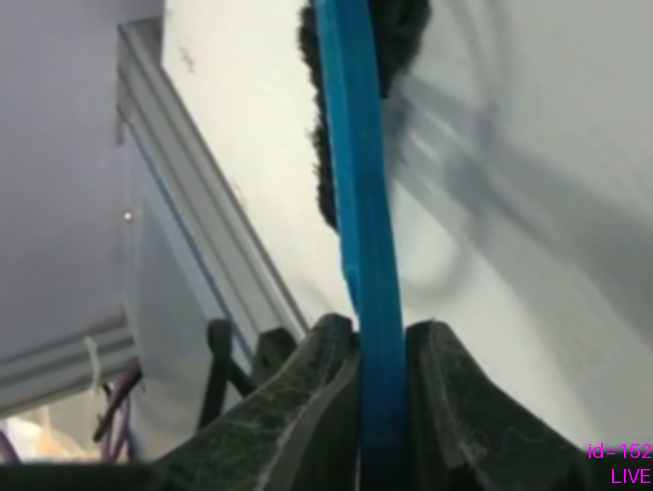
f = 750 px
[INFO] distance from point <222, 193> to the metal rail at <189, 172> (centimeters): 4
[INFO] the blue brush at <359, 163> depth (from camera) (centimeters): 12
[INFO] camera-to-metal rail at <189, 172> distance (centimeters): 36
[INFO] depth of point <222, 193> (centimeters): 34
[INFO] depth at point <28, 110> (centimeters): 43
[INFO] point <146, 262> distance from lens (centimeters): 50
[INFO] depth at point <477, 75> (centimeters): 17
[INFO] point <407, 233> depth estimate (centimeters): 21
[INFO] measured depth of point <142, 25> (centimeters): 40
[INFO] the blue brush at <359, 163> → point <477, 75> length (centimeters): 6
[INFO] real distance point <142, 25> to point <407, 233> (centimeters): 25
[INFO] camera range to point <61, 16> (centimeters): 39
